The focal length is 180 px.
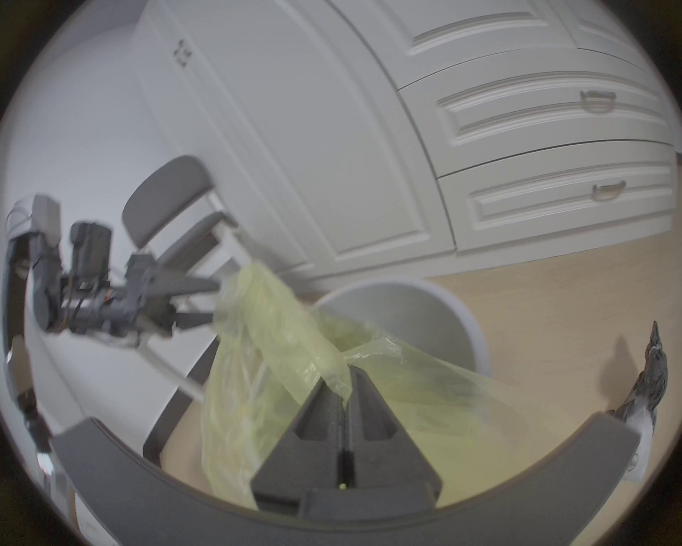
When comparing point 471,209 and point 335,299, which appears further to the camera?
point 471,209

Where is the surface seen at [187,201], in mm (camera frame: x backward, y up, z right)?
(-517, 262, -553)

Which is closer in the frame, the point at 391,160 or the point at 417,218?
the point at 391,160

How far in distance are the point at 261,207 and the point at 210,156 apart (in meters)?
0.283

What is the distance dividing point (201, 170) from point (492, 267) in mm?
984

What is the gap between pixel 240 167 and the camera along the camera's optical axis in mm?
489

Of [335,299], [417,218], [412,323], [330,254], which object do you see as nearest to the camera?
[412,323]

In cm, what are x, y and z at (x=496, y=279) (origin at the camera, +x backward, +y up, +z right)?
(-36.5, -1.5, 37.8)

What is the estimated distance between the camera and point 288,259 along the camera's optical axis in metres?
0.708

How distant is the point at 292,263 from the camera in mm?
715

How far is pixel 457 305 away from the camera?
129mm

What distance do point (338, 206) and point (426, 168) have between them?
0.231 metres

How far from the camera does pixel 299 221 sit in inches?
21.66

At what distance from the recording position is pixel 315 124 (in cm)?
33.4

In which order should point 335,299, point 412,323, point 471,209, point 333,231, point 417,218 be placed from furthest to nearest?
point 333,231
point 417,218
point 471,209
point 335,299
point 412,323

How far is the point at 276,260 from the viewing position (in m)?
0.745

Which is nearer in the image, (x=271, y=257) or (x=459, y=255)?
(x=459, y=255)

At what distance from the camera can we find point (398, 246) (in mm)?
468

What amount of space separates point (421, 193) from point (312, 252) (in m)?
0.394

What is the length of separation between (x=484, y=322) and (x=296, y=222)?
1.847 ft

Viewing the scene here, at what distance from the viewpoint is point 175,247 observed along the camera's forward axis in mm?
270

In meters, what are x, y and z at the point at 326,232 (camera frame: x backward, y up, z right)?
(-0.538, 0.122, -0.040)

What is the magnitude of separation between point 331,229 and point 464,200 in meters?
0.350
